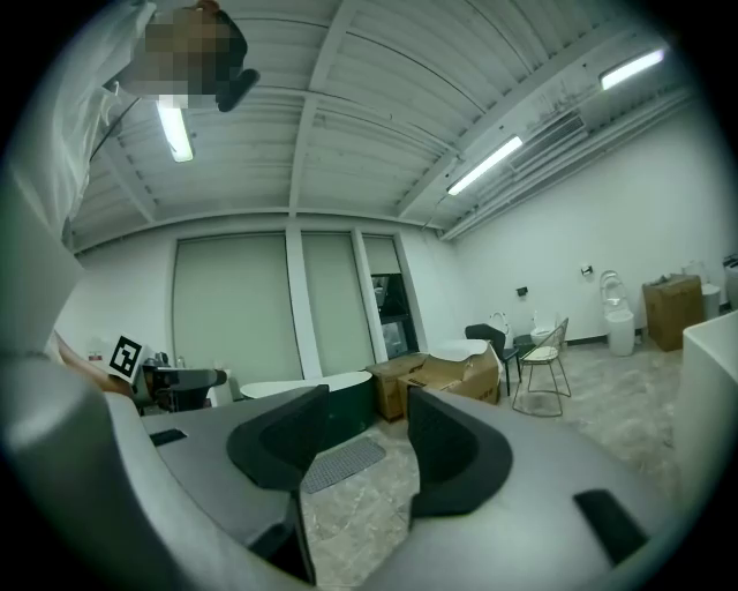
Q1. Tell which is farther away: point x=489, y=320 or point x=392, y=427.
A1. I think point x=489, y=320.

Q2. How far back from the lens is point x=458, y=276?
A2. 335 cm or so.

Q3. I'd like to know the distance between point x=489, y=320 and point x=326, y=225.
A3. Around 311 cm.

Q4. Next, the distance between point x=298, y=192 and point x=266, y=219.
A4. Best guess: 59 cm.

